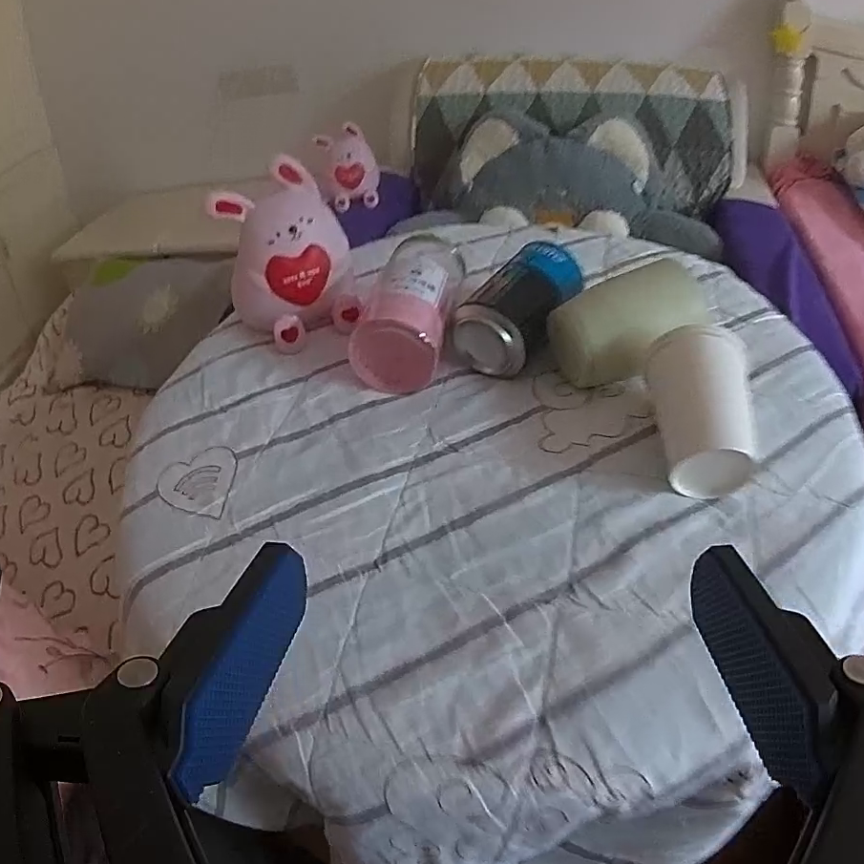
In 'from the camera, the white paper cup near 704,405 is on the ___ of the pink plush rabbit near 288,262', which option is incorrect, right or left? Answer: Left
With x increasing to the right across the image, is the x-coordinate of the pink plush rabbit near 288,262 greater than that of the dark blue metal can-cup near 522,305? Answer: No
Pushing the white paper cup near 704,405 rightward: does that bring it nearer the image centre? Answer: No
